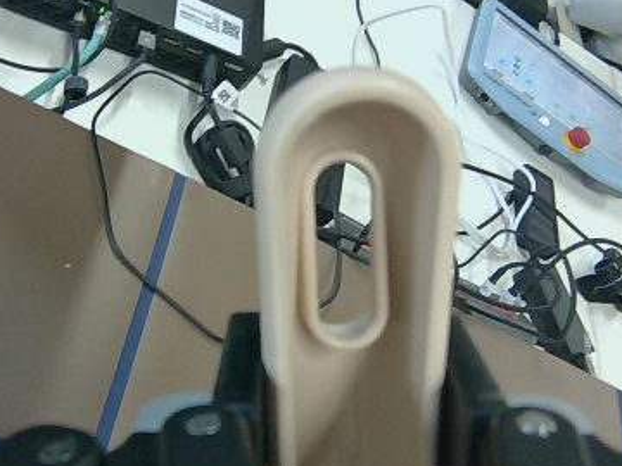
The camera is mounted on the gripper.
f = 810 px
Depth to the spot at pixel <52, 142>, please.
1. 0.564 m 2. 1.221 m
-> 1
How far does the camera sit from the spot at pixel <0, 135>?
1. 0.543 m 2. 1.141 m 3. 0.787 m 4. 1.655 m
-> 1
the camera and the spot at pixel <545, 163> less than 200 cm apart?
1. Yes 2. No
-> 1
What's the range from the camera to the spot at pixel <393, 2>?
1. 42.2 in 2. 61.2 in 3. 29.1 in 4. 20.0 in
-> 1
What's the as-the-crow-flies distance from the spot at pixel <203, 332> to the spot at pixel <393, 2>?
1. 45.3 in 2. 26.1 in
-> 2
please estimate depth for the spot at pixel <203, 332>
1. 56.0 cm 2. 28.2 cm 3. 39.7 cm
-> 1
